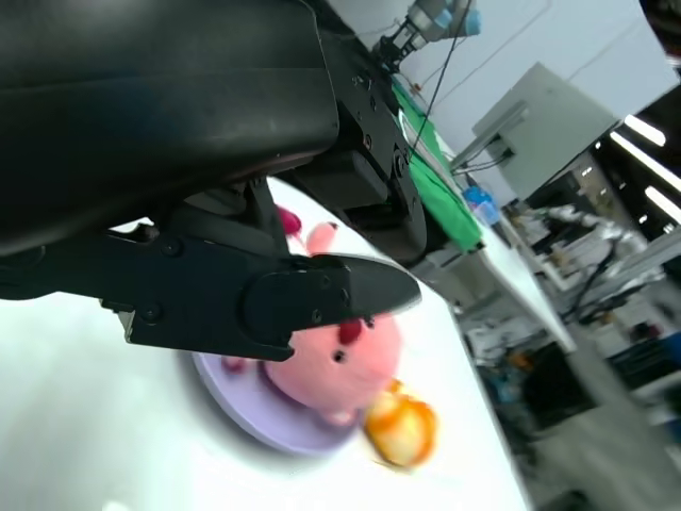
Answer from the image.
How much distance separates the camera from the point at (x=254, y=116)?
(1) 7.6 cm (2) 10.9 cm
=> (1) 7.6 cm
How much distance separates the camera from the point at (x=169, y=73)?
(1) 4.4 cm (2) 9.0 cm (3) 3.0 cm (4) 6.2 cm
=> (4) 6.2 cm
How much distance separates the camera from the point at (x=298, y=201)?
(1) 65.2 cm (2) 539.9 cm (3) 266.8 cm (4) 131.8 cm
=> (1) 65.2 cm
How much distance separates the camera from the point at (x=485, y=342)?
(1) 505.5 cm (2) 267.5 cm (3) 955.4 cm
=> (2) 267.5 cm
